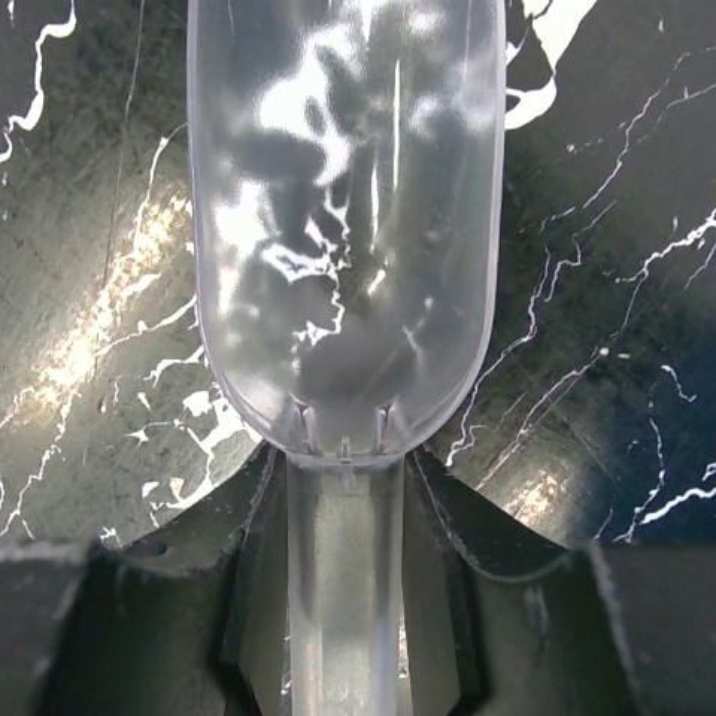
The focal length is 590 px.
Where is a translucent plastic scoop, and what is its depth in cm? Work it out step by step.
Pixel: (345, 118)
Opposite edges: (209, 357), (482, 357)
Apparent size = 482 − 209 = 273 px
Real size ≈ 6.0 cm
Depth = focal length × real size / apparent size = 590 × 6.0 / 273 = 13.0 cm
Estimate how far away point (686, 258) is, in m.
0.149
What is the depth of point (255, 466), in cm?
11.5
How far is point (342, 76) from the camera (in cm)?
11.9
